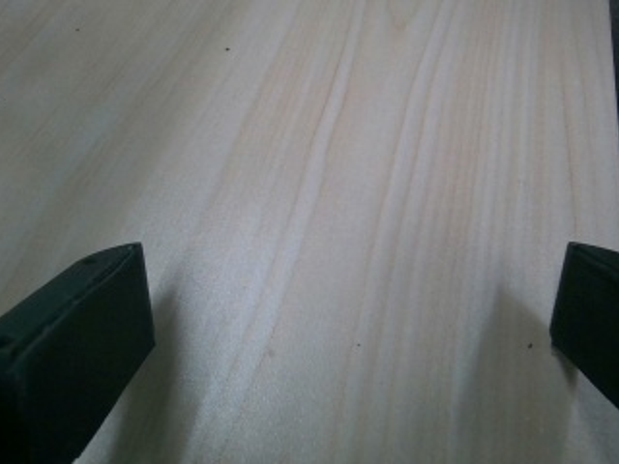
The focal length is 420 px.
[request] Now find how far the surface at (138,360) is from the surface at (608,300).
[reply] 8.5 cm
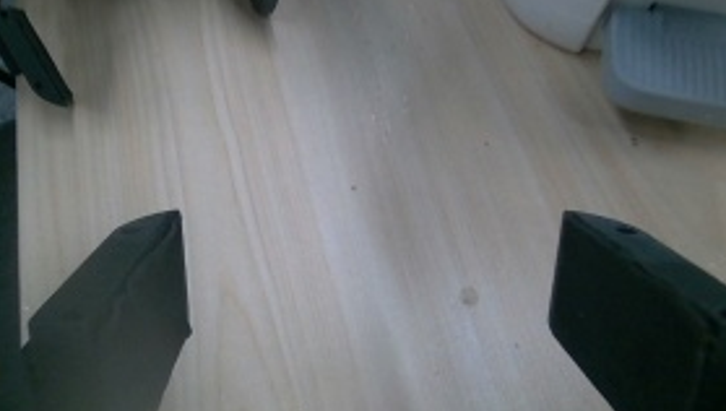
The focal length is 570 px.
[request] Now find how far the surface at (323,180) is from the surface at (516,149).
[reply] 7.3 cm
